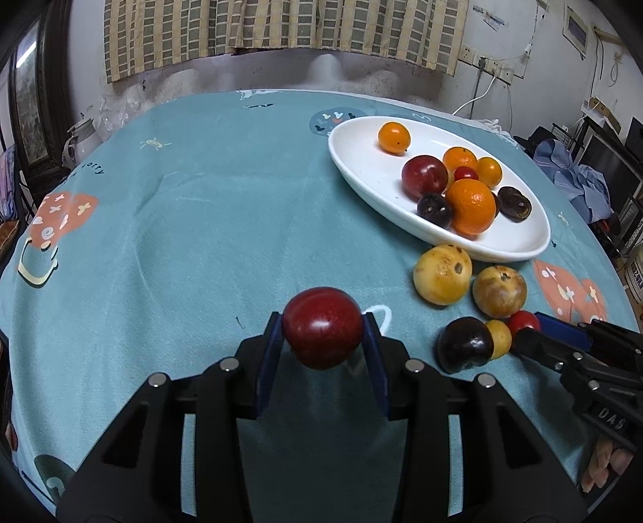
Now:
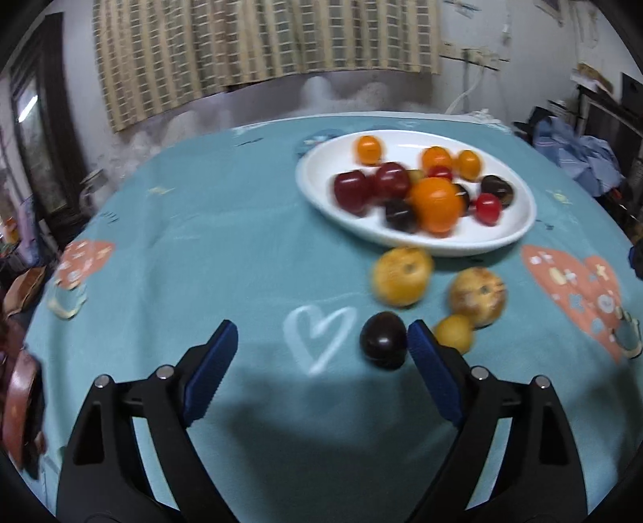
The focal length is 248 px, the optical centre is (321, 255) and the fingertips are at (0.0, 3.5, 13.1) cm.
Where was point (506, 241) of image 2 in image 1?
[532, 255]
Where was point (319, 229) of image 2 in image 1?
[346, 210]
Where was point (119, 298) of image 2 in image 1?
[103, 265]
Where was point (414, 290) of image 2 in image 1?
[462, 290]
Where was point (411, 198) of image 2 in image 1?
[448, 196]
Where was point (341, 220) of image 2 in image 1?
[383, 206]
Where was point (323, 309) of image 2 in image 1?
[360, 303]
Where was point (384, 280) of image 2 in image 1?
[433, 277]
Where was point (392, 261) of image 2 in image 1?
[445, 258]
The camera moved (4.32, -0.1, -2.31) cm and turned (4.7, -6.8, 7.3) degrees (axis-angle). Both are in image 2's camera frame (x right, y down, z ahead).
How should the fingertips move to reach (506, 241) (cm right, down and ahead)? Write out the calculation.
Same point in image 1: (532, 255)
Lens distortion: too large to triangulate
Estimated depth ~ 14.2 cm
Right of the camera ~ 13.3 cm
Down from the camera ~ -1.0 cm
From the fingertips = (right, down, depth) - fingertips = (13.3, -1.0, 14.2) - (0.0, 3.5, 13.1) = (13.3, -4.5, 1.1) cm
Would closing now pinch that exact spot? no
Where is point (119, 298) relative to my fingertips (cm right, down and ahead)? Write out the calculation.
Same point in image 1: (103, 265)
Lens distortion: too large to triangulate
Estimated depth ~ 17.1 cm
Right of the camera ~ -18.8 cm
Down from the camera ~ 4.0 cm
From the fingertips = (right, down, depth) - fingertips = (-18.8, 4.0, 17.1) - (0.0, 3.5, 13.1) = (-18.8, 0.5, 4.0) cm
Would closing now pinch that exact spot? no
